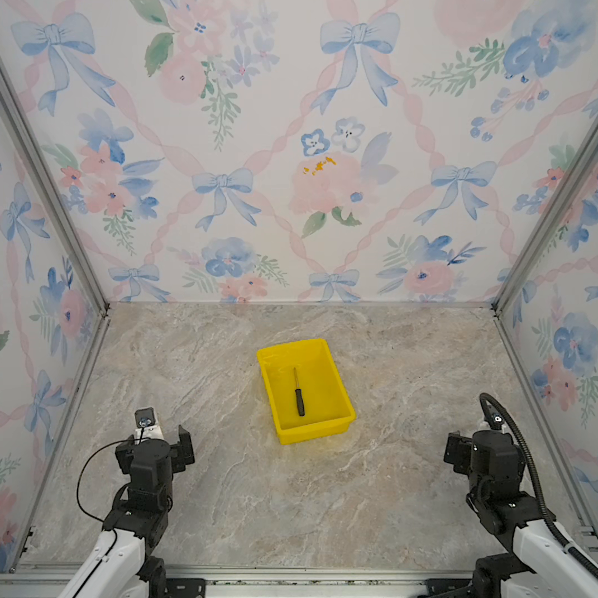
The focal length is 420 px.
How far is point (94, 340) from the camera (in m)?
1.206
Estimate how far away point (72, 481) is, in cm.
89.9
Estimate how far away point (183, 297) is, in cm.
123.8
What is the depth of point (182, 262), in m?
1.146
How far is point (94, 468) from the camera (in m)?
0.918
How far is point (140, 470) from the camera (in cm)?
63.6
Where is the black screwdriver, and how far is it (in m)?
(299, 391), 1.029 m
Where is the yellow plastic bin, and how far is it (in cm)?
(329, 409), 98.8 cm
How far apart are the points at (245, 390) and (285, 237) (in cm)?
40.9
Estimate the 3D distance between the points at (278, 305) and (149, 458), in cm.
67.7
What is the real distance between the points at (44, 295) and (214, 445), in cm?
53.1
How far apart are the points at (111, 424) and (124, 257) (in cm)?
45.3
